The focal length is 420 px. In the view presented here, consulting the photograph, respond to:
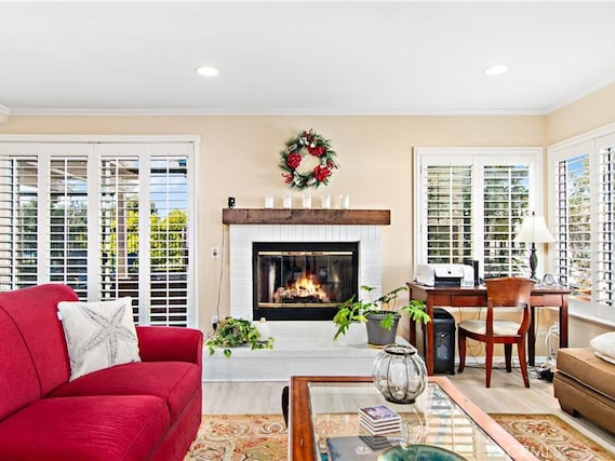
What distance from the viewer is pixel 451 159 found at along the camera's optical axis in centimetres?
426

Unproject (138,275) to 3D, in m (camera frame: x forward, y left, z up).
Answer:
(4.06, 1.67, -0.45)

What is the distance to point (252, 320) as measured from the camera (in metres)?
4.17

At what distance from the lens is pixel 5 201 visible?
13.2ft

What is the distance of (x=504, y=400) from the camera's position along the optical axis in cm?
321

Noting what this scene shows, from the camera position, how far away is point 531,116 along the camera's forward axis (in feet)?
14.1

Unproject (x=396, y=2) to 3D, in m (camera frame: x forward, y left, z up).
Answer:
(2.28, -0.48, 1.24)

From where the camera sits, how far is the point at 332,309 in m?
4.25

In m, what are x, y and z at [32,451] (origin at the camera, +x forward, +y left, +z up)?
(1.39, 0.93, -0.75)

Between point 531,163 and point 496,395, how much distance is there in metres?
2.35

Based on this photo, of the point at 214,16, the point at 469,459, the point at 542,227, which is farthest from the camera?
the point at 542,227

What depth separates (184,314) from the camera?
4.09 m

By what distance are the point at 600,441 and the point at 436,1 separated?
8.96 feet

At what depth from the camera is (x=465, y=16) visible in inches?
96.0

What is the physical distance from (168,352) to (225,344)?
1125mm

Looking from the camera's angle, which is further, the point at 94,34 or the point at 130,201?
the point at 130,201

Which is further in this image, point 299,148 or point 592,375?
point 299,148

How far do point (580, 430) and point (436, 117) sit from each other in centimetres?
293

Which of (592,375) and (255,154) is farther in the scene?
(255,154)

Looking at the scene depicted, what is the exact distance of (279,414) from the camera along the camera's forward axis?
2894mm

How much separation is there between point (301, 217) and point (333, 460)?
9.07ft

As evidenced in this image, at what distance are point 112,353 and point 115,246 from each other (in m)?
1.95

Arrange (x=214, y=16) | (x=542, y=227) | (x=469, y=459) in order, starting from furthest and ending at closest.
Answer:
1. (x=542, y=227)
2. (x=214, y=16)
3. (x=469, y=459)
